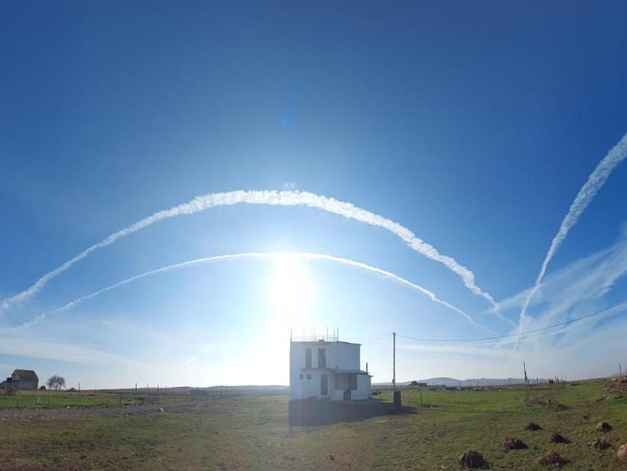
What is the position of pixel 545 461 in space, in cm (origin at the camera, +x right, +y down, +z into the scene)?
(1177, 1155, 2237)

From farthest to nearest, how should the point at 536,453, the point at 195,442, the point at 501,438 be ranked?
the point at 195,442, the point at 501,438, the point at 536,453

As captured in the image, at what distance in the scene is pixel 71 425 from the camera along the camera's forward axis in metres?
40.9

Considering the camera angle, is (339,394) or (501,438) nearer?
(501,438)

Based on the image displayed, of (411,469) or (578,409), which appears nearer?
(411,469)

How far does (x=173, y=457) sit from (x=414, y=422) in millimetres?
23325

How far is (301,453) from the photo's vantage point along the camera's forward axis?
31426 millimetres

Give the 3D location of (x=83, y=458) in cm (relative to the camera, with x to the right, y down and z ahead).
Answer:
(-1331, 1313, 2856)

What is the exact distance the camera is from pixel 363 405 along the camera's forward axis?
64.4 m

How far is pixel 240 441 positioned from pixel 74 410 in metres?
34.2

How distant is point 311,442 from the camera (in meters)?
35.7

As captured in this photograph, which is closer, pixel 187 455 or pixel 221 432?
pixel 187 455

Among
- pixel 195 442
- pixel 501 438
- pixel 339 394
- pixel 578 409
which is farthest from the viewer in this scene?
pixel 339 394

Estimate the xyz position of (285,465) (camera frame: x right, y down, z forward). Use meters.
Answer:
(-1.57, 13.90, 28.06)

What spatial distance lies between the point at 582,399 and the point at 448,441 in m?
36.3

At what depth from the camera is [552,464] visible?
2197 centimetres

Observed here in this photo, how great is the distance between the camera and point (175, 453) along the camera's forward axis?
31.8 metres

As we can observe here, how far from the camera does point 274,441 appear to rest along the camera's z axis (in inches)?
1435

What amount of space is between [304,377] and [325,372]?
129 inches

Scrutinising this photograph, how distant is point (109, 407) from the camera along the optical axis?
7060 centimetres

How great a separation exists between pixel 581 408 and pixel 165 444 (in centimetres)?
3924

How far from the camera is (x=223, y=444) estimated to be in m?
35.5

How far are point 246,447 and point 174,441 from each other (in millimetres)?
6102
